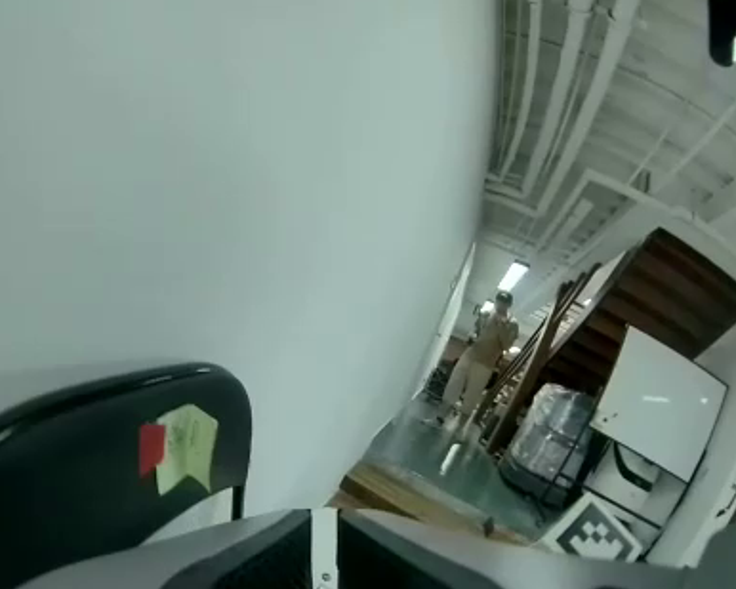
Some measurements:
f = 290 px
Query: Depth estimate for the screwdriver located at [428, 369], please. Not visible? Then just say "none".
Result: none
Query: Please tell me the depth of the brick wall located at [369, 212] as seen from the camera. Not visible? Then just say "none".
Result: none
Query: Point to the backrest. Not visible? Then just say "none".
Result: [67, 477]
